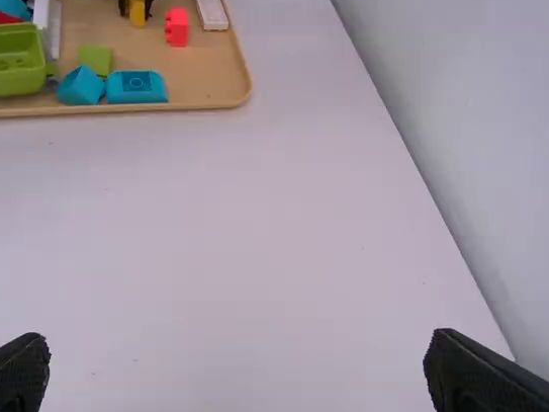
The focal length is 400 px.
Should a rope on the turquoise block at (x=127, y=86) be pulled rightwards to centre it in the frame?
yes
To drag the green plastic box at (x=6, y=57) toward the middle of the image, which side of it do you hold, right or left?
right
